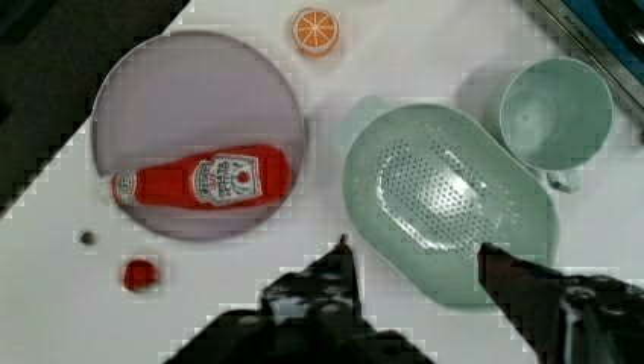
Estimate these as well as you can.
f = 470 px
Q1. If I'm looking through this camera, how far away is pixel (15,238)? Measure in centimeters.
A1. I'd estimate 57.2 cm.

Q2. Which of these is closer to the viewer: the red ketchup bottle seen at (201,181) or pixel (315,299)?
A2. Pixel (315,299) is nearer the lens.

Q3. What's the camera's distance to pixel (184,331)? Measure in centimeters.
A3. 57.3 cm from the camera.

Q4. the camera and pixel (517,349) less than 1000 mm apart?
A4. Yes

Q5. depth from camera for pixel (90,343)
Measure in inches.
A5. I'd say 22.5 in.

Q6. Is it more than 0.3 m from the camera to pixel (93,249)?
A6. Yes

